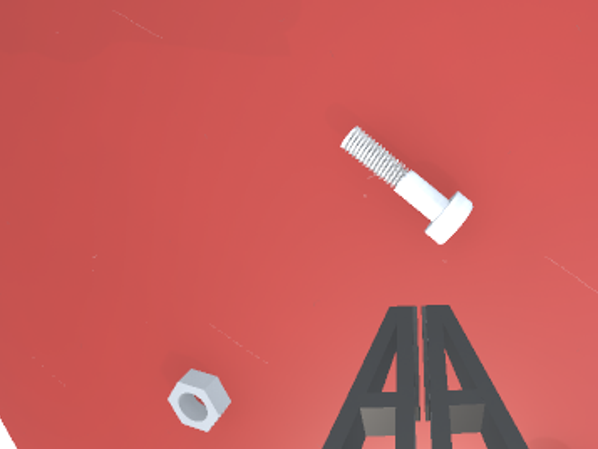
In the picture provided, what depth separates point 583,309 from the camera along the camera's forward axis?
0.591 feet

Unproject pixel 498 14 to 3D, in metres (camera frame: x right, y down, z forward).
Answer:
(0.068, -0.076, 0.167)

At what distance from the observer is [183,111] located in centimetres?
22.1

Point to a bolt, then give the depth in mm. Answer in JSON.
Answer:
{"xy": [411, 186], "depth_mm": 179}

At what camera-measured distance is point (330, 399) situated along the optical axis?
0.231 metres

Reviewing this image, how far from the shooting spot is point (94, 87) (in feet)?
0.775

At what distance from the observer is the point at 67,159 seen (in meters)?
0.253

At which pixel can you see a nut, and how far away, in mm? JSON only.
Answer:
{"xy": [190, 402], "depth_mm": 256}

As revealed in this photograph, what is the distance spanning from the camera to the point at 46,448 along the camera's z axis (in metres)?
0.334

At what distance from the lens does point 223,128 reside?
0.216 meters

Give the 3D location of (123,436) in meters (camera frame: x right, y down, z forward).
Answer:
(-0.112, 0.126, 0.293)

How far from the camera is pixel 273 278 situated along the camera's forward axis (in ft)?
0.738
